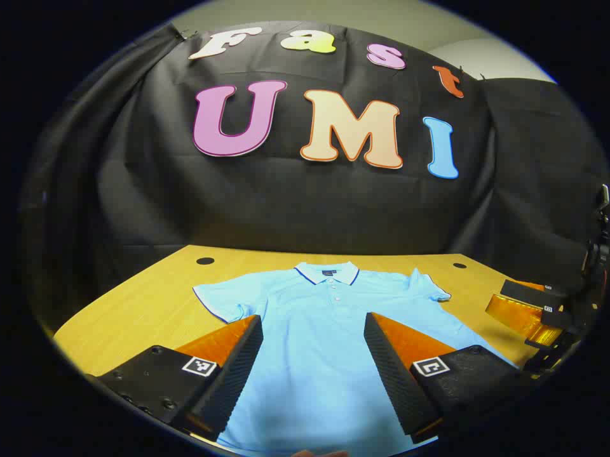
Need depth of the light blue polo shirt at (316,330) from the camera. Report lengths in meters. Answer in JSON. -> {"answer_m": 0.261}
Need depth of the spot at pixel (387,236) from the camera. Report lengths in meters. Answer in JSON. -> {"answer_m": 0.627}
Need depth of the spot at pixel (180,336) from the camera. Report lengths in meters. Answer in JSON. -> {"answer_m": 0.207}
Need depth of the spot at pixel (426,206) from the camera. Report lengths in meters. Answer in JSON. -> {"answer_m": 0.601}
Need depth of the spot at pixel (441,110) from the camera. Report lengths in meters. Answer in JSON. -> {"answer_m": 0.513}
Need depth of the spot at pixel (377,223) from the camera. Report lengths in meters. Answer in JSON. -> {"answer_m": 0.614}
